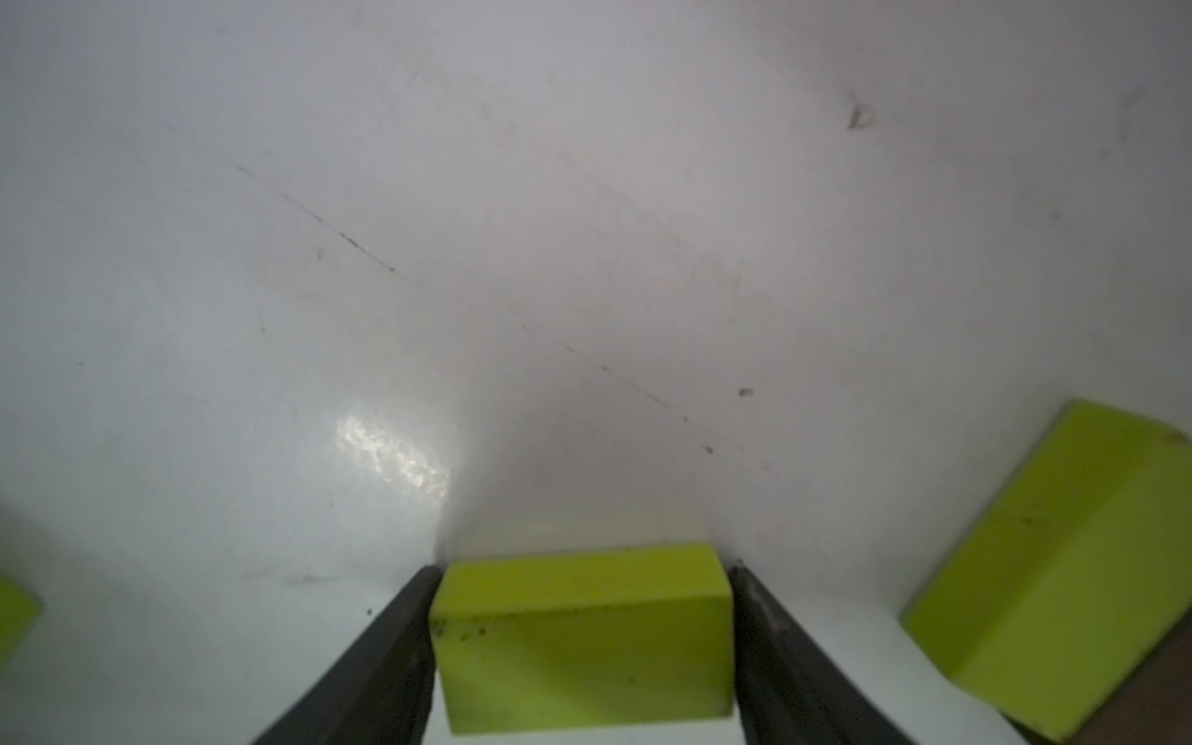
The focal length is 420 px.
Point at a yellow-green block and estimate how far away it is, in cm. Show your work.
Pixel: (573, 640)
Edges: (434, 651), (732, 628)
Span in the image = sqrt((732 - 434)^2 + (651 - 628)^2) = 299 px
Actual span: about 5.8 cm
Depth = focal length * actual span / span in the image = 420 * 5.8 / 299 = 8.1 cm
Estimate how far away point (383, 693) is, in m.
0.068
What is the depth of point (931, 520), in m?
0.094
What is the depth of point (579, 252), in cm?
8.1
